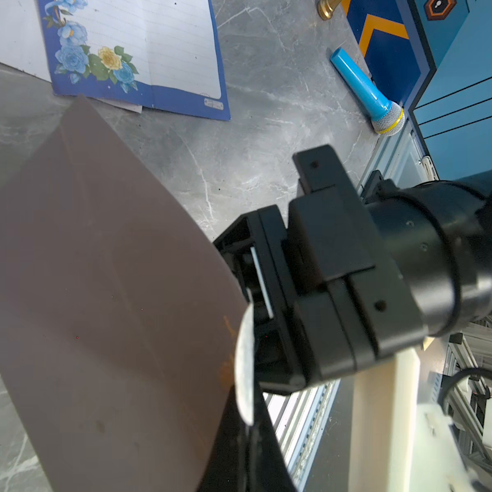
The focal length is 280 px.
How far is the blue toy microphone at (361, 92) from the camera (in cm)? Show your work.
True size: about 16.0 cm
Edge pixels: (333, 64), (399, 130)
Size in the image = sqrt((399 - 333)^2 + (130 - 64)^2) = 93 px
Distance from the camera = focal length * true size / size in the image = 280 * 16.0 / 93 = 48.2 cm
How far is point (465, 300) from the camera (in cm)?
10.5
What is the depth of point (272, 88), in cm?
36.0
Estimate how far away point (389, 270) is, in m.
0.076
